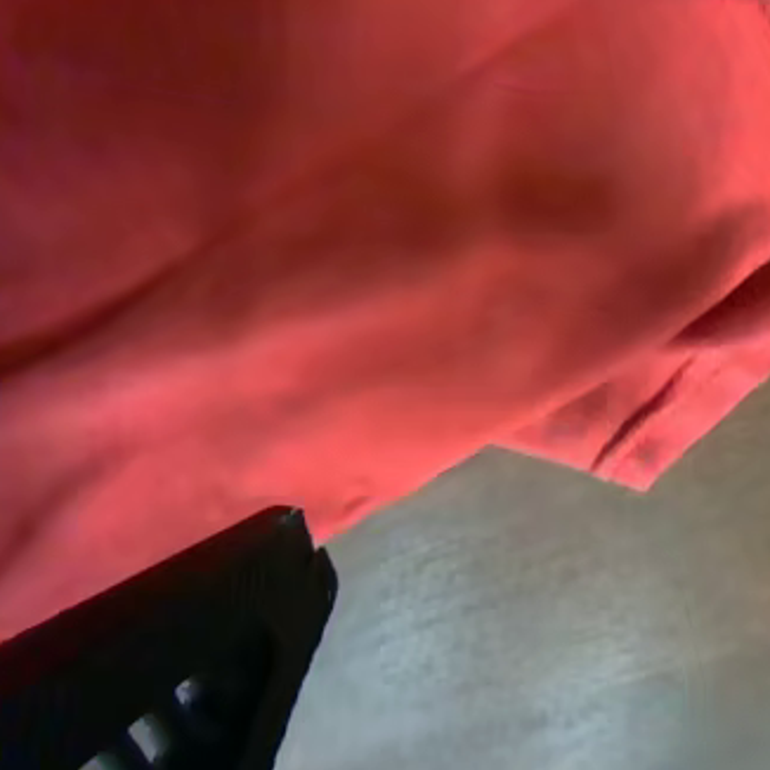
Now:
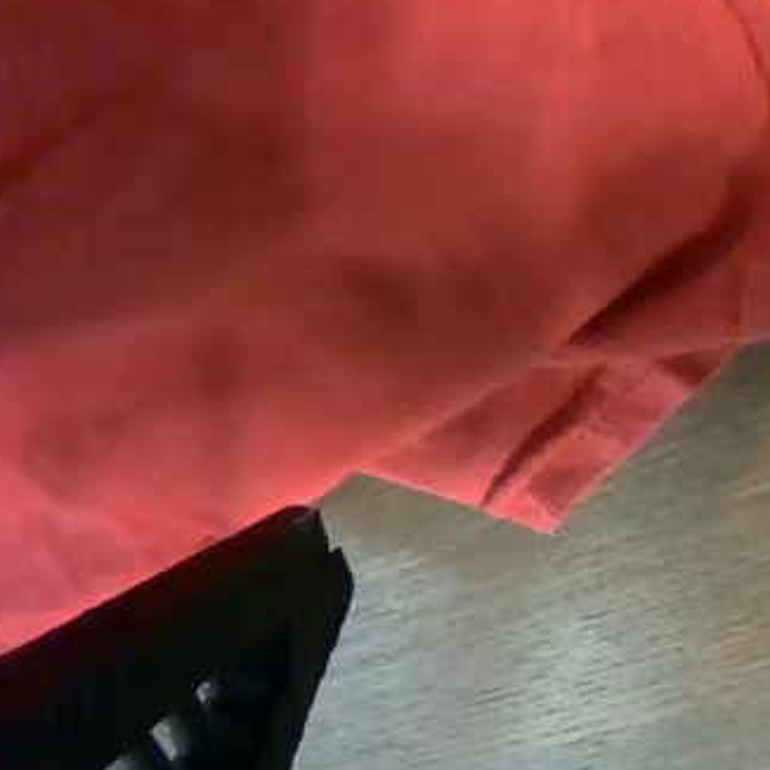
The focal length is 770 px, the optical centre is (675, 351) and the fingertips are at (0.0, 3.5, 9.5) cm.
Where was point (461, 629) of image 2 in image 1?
[558, 578]
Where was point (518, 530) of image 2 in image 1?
[619, 489]
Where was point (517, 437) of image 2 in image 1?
[625, 413]
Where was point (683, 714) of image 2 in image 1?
[739, 651]
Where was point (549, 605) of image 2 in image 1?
[634, 555]
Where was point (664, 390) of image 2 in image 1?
[740, 378]
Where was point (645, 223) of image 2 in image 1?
[735, 251]
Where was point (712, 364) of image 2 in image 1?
out of view
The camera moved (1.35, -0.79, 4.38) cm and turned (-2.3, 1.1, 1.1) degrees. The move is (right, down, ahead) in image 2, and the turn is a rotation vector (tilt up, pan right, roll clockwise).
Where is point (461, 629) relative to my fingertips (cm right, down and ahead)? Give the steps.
Same point in image 1: (558, 578)
Lens distortion: small
Without the rotation = (558, 578) rotated by (2.3, -1.1, -1.1) degrees = (548, 548)
Disparity in x = 548 - 461 = 87 px
Pixels from centre = 548 - 675 = -127 px
Depth = (focal length * move right - pixels from centre * move ahead) / disparity = (770 * 1.35 - (-127) * 4.38) / 87 = (1039.5 - (-556.26)) / 87 = 1595.76 / 87 = 18.3 cm
Right of the camera = (x - centre x) * depth / focal length = (461 - 675) * 18.3 / 770 = -5.1 cm
Down from the camera = (y - centre y) * depth / focal length = (629 - 351) * 18.3 / 770 = 6.6 cm
From the fingertips = (right, down, depth) - fingertips = (-5.1, 6.6, 18.3) - (0.0, 3.5, 9.5) = (-5.1, 3.1, 8.8) cm
Between the fingers? no
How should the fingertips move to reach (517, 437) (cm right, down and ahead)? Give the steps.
Same point in image 1: (625, 413)
Lens distortion: small
Without the rotation = (625, 413) rotated by (2.3, -1.1, -1.1) degrees = (611, 383)
Disparity in x = 611 - 517 = 94 px
Pixels from centre = 611 - 675 = -64 px
Depth = (focal length * move right - pixels from centre * move ahead) / disparity = (770 * 1.35 - (-64) * 4.38) / 94 = (1039.5 - (-280.32)) / 94 = 1319.82 / 94 = 14.0 cm
Right of the camera = (x - centre x) * depth / focal length = (517 - 675) * 14.0 / 770 = -2.9 cm
Down from the camera = (y - centre y) * depth / focal length = (437 - 351) * 14.0 / 770 = 1.6 cm
From the fingertips = (right, down, depth) - fingertips = (-2.9, 1.6, 14.0) - (0.0, 3.5, 9.5) = (-2.9, -1.9, 4.5) cm
Between the fingers? no
